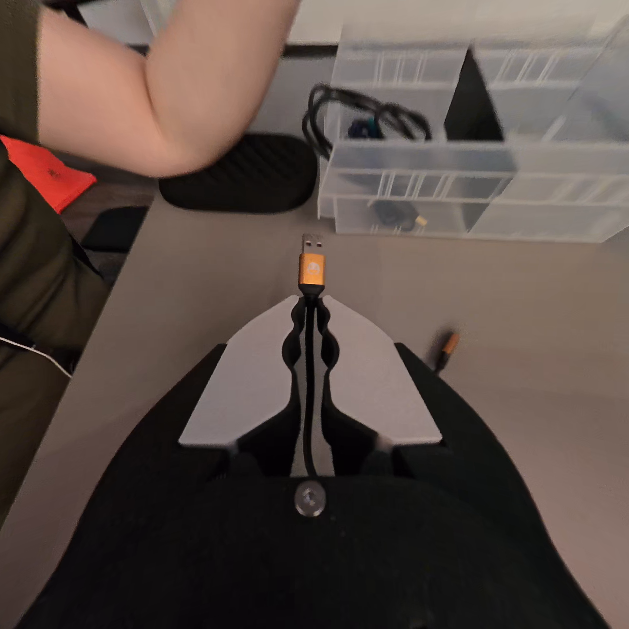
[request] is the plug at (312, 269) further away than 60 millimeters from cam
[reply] yes
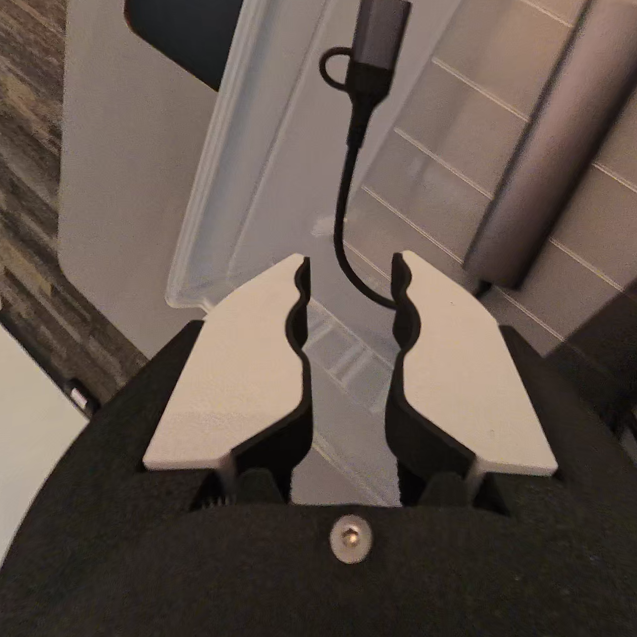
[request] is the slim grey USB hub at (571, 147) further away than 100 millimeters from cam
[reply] yes
